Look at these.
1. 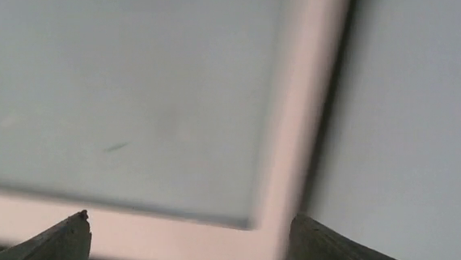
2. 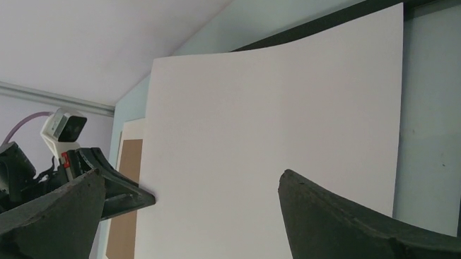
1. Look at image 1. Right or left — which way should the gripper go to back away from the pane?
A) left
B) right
B
